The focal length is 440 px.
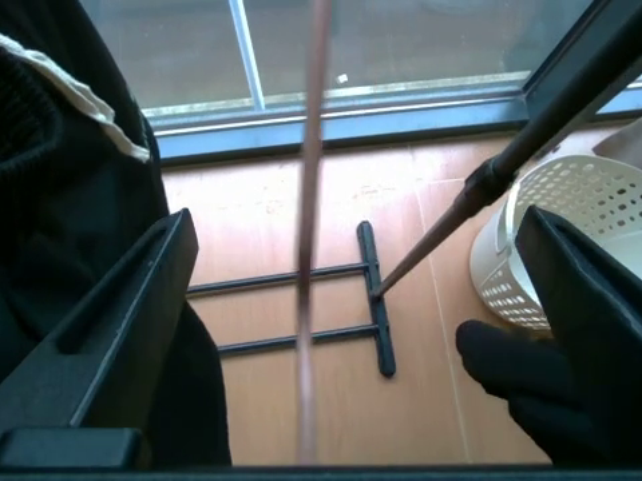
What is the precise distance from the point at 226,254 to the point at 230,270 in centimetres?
4.6

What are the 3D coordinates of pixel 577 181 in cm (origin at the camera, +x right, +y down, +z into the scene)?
(60.0, -13.9, 100.4)

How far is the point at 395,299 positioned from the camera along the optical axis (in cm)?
116.9

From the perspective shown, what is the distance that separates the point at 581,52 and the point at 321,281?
0.822 meters

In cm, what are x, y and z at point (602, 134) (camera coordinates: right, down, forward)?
(84.8, -32.0, 128.6)

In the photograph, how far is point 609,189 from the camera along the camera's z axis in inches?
38.67

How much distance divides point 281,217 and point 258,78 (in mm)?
366

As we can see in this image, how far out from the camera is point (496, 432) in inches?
42.74

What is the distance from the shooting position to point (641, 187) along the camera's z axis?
3.048 ft

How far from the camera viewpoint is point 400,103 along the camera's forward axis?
122.8 centimetres

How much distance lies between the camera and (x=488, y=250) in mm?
982

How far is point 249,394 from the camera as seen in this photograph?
1095 millimetres

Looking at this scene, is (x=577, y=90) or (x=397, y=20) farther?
(x=397, y=20)

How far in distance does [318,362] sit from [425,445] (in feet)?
1.090

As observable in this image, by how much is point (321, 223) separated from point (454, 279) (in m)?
0.393

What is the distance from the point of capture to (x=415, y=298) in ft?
3.839

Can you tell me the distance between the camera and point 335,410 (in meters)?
1.085

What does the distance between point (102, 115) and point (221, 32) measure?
726 mm

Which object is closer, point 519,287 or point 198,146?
point 519,287

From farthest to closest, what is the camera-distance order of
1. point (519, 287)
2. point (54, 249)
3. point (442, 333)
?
point (442, 333) > point (519, 287) > point (54, 249)

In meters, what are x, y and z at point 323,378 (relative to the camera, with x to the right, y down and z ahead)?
(0.006, 0.352, 1.107)

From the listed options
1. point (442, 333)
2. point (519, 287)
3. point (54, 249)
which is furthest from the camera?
point (442, 333)
